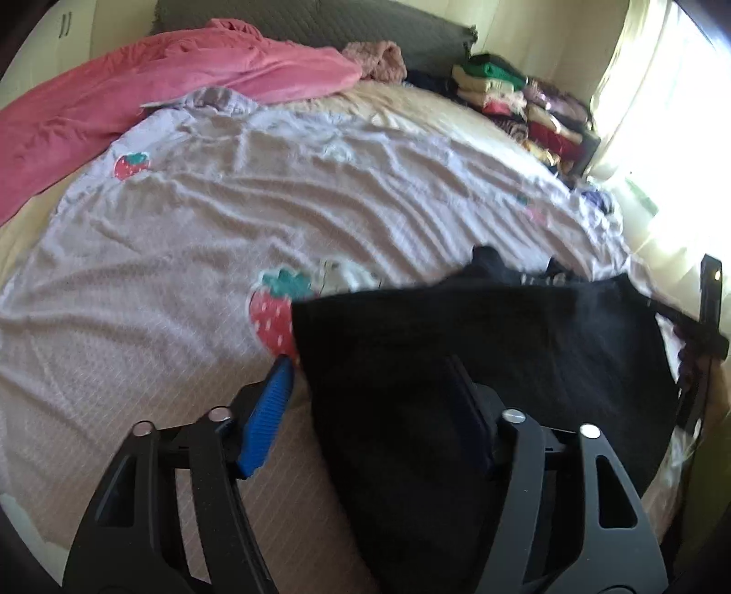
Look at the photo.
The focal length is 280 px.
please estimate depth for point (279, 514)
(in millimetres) 90 mm or so.
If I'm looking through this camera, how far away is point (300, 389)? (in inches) Depth: 5.3 in.
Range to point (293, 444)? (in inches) I'd estimate 4.5 in.
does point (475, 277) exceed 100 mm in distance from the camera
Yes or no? yes
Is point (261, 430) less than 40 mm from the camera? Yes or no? no
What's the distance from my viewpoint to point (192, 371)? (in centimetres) The camera is 12.1 cm from point (192, 371).
